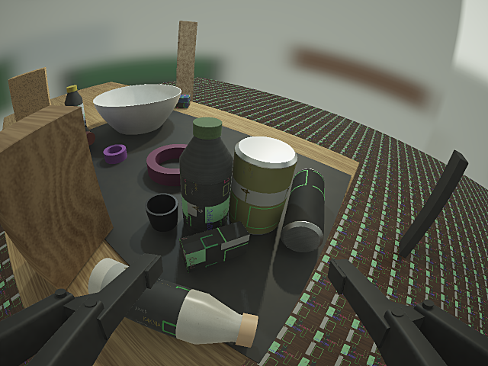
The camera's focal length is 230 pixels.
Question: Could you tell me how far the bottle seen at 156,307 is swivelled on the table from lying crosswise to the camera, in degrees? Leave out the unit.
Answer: 11

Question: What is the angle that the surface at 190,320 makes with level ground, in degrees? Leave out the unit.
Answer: 28

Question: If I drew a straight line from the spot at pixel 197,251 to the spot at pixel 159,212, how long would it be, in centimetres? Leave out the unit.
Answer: 11

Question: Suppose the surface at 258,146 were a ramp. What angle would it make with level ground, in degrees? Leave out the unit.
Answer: 0

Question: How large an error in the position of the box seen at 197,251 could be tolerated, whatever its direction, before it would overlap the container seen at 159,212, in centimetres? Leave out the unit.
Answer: 4

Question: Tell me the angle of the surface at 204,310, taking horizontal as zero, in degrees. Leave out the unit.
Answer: 20

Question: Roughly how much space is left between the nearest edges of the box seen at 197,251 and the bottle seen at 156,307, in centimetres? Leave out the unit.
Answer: 3

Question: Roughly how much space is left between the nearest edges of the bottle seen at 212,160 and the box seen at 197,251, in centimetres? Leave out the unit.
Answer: 2

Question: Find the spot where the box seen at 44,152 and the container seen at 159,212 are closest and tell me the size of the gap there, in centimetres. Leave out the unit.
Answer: 5

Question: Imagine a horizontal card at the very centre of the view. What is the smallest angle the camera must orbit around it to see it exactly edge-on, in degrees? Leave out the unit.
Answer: 35

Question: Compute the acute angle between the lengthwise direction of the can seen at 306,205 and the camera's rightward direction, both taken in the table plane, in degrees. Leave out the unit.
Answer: 73

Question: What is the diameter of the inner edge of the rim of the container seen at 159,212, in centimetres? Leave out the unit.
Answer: 4

